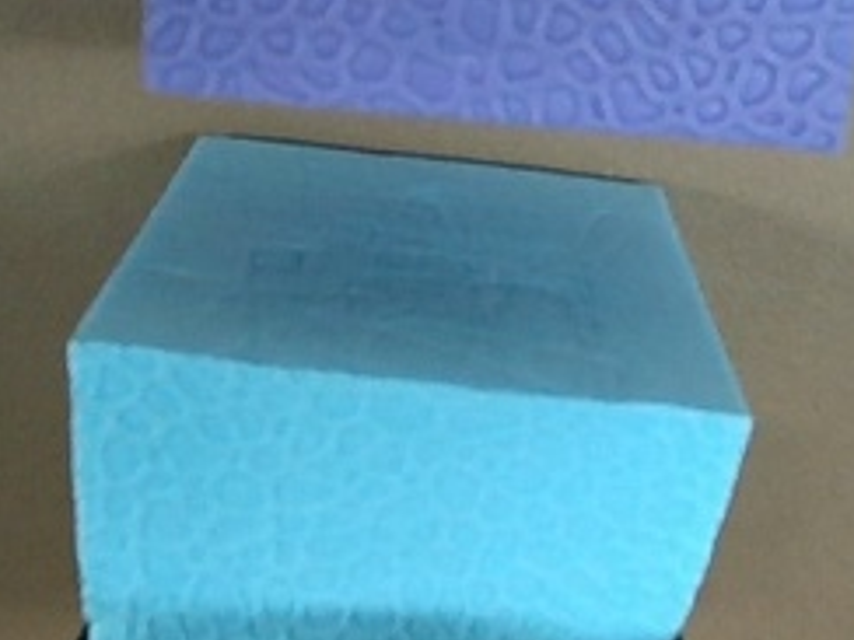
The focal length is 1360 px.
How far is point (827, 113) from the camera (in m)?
0.111
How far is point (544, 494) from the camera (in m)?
0.121
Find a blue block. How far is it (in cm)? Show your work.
Position in the image: (414, 424)
Edge pixels: (78, 501), (709, 559)
Size in pixels = √((709 − 78)² + (559 − 501)²) = 634 px
True size ≈ 5.8 cm
Depth = focal length × true size ÷ size in pixels = 1360 × 5.8 ÷ 634 = 12.4 cm
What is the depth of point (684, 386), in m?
0.123
